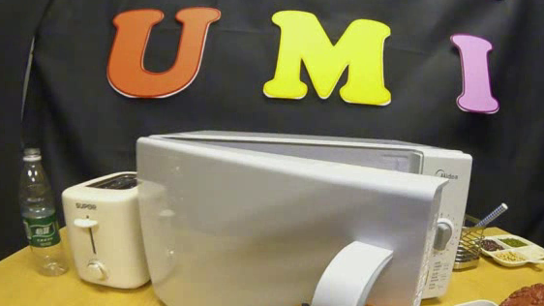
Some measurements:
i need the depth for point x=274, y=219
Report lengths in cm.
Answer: 16.6
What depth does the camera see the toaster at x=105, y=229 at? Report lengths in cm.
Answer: 35.6
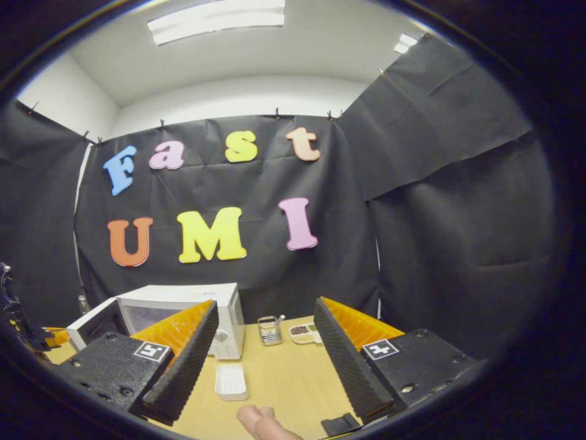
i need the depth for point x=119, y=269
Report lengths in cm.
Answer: 70.3
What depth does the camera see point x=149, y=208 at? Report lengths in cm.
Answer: 85.1
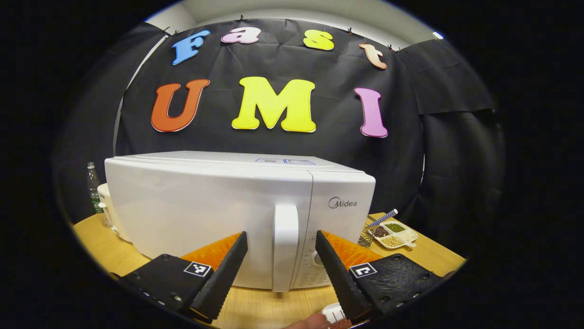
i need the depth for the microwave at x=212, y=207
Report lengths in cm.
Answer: 12.1
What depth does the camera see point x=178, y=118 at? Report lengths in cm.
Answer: 48.2
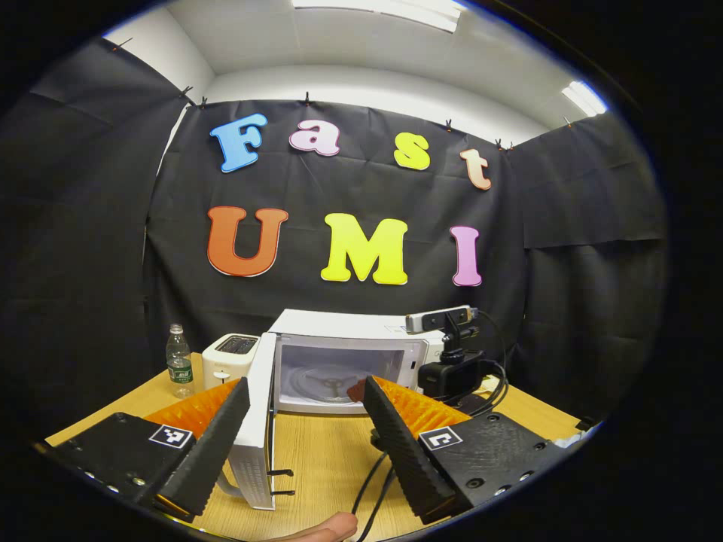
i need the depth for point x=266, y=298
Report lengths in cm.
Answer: 78.9
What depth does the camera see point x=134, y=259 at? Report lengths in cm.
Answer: 55.0
